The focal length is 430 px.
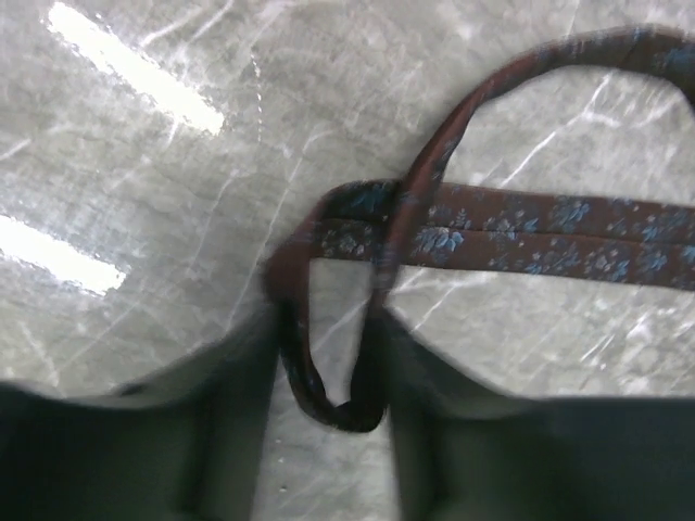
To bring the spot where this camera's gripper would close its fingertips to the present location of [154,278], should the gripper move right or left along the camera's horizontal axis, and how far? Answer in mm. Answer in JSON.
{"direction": "left", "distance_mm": 66}

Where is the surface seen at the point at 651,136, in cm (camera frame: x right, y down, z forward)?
(17.6, -7.4, 24.3)

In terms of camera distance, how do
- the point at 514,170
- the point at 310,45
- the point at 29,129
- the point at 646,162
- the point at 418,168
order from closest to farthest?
1. the point at 29,129
2. the point at 310,45
3. the point at 418,168
4. the point at 514,170
5. the point at 646,162

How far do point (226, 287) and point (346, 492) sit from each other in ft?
0.405

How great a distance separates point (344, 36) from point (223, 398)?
147 mm

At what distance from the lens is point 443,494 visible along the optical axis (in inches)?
2.44

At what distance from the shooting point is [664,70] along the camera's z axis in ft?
0.770

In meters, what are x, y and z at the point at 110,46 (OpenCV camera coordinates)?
(-0.079, -0.072, 0.140)

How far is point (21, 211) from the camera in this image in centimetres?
14.0

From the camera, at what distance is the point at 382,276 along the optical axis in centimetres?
19.4

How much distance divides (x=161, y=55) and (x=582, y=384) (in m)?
0.284

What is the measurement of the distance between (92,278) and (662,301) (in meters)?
0.326

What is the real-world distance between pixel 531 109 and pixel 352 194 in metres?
0.104

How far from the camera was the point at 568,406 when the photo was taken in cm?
3.4

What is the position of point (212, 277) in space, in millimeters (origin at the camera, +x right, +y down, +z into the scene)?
(-53, 6, 167)

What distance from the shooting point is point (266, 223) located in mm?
171

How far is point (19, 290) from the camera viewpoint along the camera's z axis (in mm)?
144

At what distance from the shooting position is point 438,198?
19.5cm

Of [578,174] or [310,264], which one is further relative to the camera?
[578,174]

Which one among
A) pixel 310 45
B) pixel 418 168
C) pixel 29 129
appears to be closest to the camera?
pixel 29 129

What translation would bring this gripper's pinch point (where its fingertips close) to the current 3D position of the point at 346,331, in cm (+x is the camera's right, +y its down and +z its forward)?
(0.6, 1.3, 4.5)

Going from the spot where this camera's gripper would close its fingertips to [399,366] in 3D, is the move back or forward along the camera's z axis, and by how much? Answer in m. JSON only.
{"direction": "back", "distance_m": 0.055}

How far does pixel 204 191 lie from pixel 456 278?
12.5 cm

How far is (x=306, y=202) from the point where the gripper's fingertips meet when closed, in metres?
0.051

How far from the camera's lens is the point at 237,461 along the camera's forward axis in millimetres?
93

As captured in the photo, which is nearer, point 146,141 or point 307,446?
point 146,141

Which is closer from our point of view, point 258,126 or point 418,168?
point 258,126
